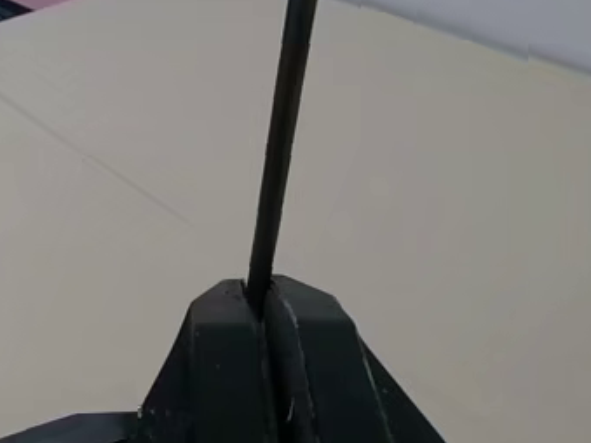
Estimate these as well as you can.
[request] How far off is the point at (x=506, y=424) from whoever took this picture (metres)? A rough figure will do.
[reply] 0.35
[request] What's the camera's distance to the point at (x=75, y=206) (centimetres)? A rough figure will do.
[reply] 48
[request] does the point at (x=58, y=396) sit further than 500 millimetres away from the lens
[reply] No
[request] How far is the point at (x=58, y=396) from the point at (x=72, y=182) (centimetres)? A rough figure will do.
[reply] 21
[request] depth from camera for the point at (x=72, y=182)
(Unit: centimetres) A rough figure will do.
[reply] 50
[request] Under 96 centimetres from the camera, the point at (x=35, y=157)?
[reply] Yes
